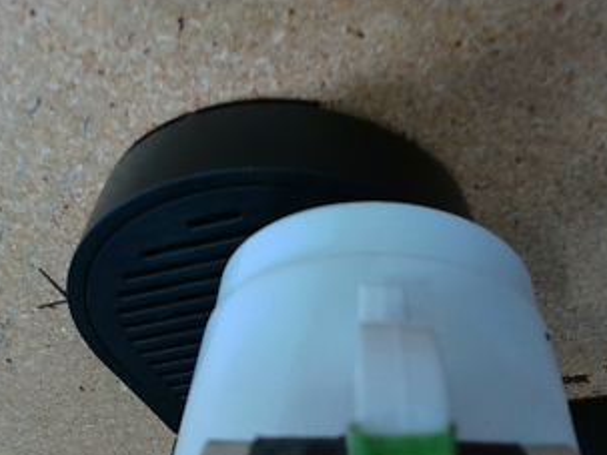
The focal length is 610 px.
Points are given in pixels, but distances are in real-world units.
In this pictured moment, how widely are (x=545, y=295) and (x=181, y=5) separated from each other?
0.482 ft

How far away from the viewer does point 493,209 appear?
0.18 metres

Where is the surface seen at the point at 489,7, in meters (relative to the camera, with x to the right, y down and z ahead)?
(0.042, -0.050, 0.138)

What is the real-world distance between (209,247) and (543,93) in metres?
0.09

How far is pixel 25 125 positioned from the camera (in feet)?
0.55

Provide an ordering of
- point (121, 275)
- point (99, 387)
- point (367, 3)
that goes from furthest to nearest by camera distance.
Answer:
point (99, 387) > point (121, 275) > point (367, 3)

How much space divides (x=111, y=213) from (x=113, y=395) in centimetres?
14.5

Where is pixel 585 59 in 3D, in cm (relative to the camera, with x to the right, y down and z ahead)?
(6.7, -4.0, 14.6)

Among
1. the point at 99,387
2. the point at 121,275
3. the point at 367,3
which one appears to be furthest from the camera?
the point at 99,387

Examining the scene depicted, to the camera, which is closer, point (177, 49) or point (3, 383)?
point (177, 49)

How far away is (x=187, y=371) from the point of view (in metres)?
0.19

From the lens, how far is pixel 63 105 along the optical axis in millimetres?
163

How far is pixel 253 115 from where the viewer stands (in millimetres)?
153

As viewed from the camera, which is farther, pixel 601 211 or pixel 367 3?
pixel 601 211

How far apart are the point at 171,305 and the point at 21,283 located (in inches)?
2.98

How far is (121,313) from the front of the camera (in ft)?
0.57

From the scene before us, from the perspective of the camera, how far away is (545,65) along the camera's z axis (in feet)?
0.48

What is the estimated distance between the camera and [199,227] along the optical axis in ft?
0.49

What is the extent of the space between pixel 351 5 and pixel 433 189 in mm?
48

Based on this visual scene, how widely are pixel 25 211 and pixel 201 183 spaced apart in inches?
3.16

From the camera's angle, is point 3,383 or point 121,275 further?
point 3,383

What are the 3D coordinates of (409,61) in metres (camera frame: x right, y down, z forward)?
(0.026, -0.040, 0.148)

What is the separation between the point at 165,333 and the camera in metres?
0.18
